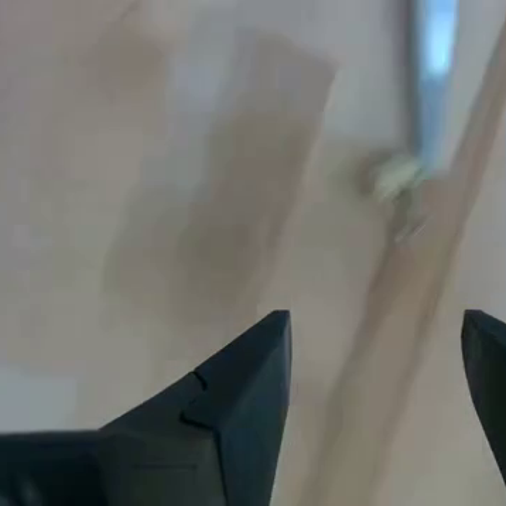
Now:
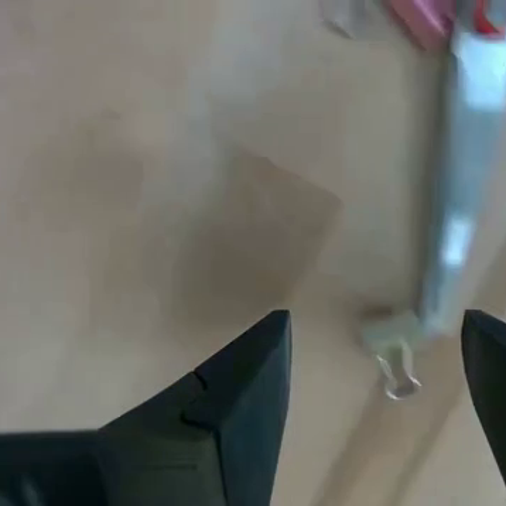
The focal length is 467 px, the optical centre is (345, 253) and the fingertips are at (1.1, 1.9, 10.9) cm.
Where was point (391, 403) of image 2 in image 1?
[402, 245]
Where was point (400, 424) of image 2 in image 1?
[413, 264]
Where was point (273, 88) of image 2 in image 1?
out of view
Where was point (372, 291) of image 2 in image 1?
[372, 142]
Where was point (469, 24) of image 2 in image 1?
out of view
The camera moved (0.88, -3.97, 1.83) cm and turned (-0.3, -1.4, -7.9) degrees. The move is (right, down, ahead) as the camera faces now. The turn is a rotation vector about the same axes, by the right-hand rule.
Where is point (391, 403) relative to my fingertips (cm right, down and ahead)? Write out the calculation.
Same point in image 1: (402, 245)
Lens distortion: small
With the camera's turn undone = (402, 245) rotated by (0.3, 1.4, 7.9) degrees = (414, 251)
Parallax in y = 251 − 403 = -152 px
Pixels from centre = 251 − 253 = -2 px
Depth = (focal length × move down − pixels from centre × move ahead) / parallax = (467 × (-3.97) − (-2) × 1.83) / (-152) = (-1853.99 − (-3.66)) / (-152) = -1850.33 / (-152) = 12.2 cm
Right of the camera = (x − centre x) × depth / focal length = (391 − 345) × 12.2 / 467 = 1.2 cm
Down from the camera = (y − centre y) × depth / focal length = (403 − 253) × 12.2 / 467 = 3.9 cm
From the fingertips = (right, down, depth) − fingertips = (1.2, 3.9, 12.2) − (1.1, 1.9, 10.9) = (0.1, 2.0, 1.3) cm
Between the fingers? no
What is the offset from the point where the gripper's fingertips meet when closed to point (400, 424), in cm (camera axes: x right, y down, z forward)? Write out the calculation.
Same point in image 1: (413, 264)
Lens distortion: small
With the camera's turn undone = (413, 264) rotated by (0.3, 1.4, 7.9) degrees = (423, 272)
Parallax in y = 272 − 424 = -152 px
Pixels from centre = 272 − 253 = 19 px
Depth = (focal length × move down − pixels from centre × move ahead) / parallax = (467 × (-3.97) − 19 × 1.83) / (-152) = (-1853.99 − 34.77) / (-152) = -1888.76 / (-152) = 12.4 cm
Right of the camera = (x − centre x) × depth / focal length = (400 − 345) × 12.4 / 467 = 1.5 cm
Down from the camera = (y − centre y) × depth / focal length = (424 − 253) × 12.4 / 467 = 4.5 cm
From the fingertips = (right, down, depth) − fingertips = (1.5, 4.5, 12.4) − (1.1, 1.9, 10.9) = (0.4, 2.6, 1.5) cm
Between the fingers? no
